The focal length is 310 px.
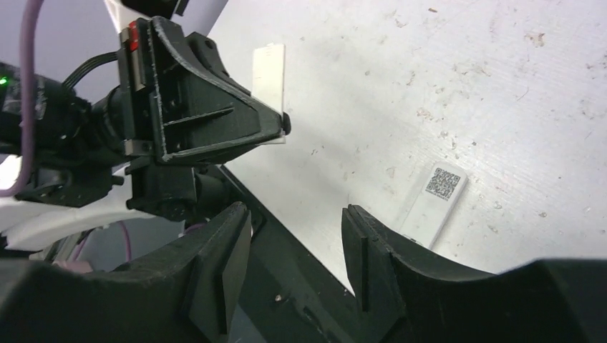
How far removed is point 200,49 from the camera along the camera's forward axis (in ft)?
0.751

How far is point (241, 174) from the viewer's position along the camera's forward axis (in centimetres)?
50.3

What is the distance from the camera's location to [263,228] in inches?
18.06

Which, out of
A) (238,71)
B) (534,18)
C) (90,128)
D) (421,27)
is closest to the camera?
(90,128)

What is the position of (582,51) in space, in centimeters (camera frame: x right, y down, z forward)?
(27.9, -11.9, 30.5)

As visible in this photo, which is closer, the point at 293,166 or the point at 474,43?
the point at 474,43

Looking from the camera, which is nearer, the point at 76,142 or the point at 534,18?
the point at 76,142

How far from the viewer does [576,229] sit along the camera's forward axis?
281 millimetres

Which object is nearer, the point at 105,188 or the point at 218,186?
the point at 105,188

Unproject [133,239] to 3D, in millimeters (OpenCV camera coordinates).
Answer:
(-333, 135, 612)

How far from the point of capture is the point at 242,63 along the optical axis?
21.87 inches

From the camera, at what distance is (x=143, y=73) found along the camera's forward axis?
202 millimetres

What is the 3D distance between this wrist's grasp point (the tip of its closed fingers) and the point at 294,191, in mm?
297

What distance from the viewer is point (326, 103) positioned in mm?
448

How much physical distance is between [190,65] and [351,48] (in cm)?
30.5

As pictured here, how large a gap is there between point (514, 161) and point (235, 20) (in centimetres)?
52.3

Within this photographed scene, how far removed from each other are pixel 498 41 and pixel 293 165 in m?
0.293

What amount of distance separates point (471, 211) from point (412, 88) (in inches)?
6.42

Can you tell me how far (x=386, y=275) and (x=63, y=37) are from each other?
2.036 ft

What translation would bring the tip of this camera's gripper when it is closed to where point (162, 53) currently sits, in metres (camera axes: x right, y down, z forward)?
(-0.091, -0.098, 0.060)

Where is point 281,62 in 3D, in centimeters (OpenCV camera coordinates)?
(-1.2, -6.4, 18.2)

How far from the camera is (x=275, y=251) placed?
17.30 inches

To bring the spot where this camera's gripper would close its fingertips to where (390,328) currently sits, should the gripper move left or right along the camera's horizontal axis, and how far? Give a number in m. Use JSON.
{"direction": "right", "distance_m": 0.025}

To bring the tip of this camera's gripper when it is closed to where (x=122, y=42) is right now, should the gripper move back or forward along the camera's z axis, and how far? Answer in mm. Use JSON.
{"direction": "forward", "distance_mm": 57}

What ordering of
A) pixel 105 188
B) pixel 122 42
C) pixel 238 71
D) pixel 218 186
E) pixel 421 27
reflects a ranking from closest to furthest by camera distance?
pixel 122 42
pixel 105 188
pixel 421 27
pixel 218 186
pixel 238 71

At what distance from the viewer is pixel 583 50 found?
30.5 centimetres

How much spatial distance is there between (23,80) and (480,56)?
1.392 feet
